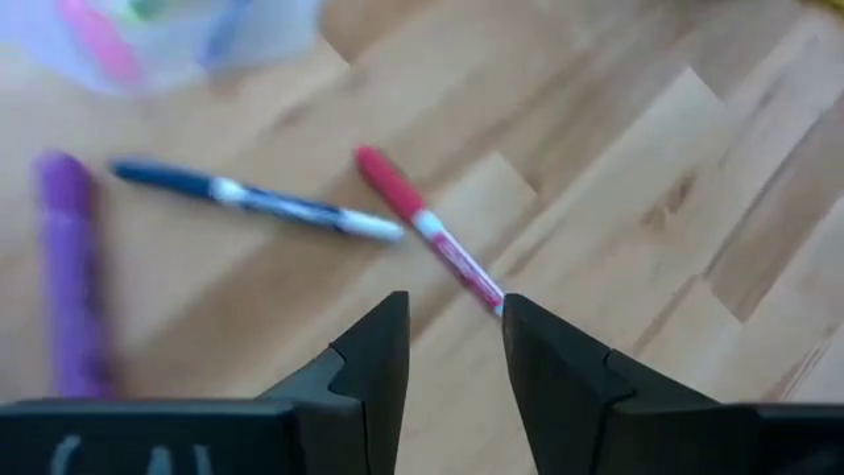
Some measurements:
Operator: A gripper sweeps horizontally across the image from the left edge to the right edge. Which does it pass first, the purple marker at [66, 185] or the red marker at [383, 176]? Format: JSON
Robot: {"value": "the purple marker"}
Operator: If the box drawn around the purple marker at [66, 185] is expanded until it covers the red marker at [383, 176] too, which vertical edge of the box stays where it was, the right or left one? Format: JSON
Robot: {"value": "left"}
